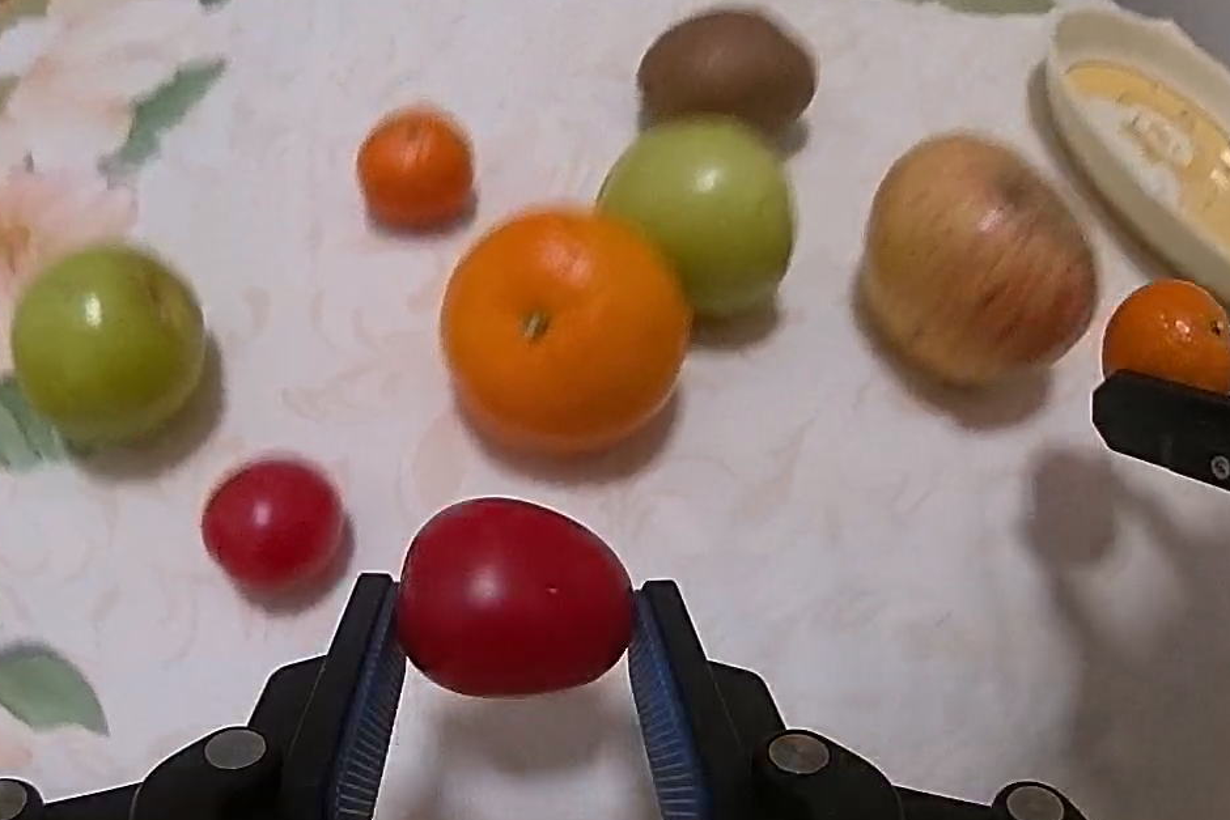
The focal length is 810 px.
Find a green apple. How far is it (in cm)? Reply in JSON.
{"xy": [703, 187], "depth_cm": 19.0}
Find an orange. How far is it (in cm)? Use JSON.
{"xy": [564, 323], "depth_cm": 17.2}
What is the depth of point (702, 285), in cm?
19.9
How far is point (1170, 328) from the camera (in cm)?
13.5
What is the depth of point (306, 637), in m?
0.177
